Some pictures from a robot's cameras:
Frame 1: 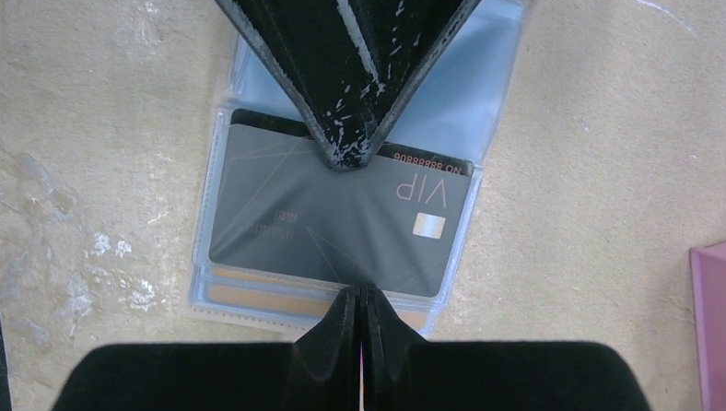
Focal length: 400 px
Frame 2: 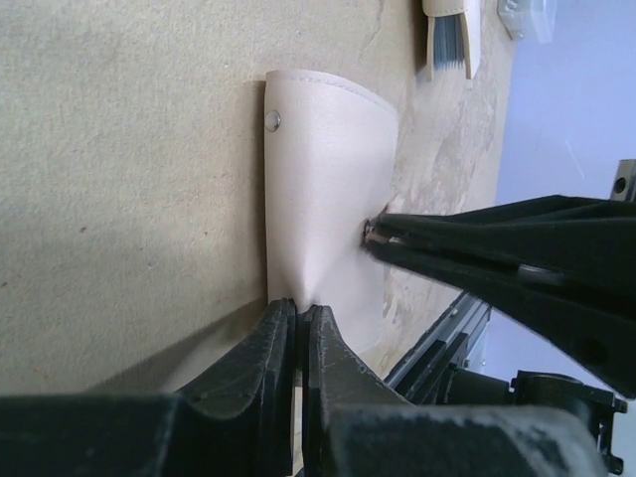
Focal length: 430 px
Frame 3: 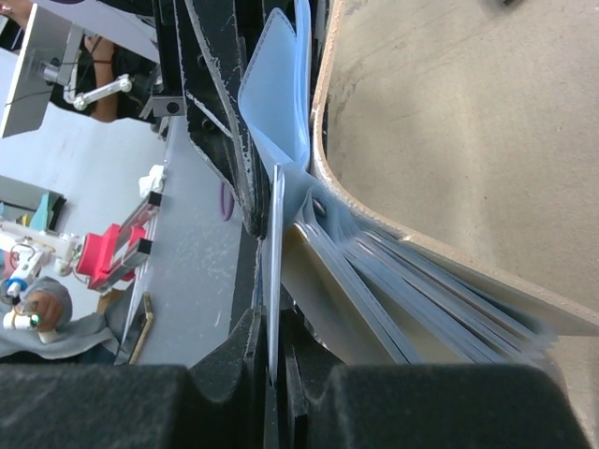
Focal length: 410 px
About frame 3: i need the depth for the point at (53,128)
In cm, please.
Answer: 290.1 cm
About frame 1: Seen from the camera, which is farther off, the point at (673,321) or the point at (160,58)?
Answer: the point at (673,321)
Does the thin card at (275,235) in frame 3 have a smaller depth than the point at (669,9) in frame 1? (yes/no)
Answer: yes
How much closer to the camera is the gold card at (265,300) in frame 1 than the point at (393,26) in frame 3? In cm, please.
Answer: 20.4 cm
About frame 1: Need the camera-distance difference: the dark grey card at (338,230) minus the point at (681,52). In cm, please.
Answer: -2.8 cm
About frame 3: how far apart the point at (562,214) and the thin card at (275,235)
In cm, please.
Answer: 15.3 cm
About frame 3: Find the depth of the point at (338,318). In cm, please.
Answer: 12.8 cm
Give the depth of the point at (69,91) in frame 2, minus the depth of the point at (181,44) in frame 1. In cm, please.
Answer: -5.2 cm
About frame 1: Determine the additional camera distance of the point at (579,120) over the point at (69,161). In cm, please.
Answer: 2.4 cm
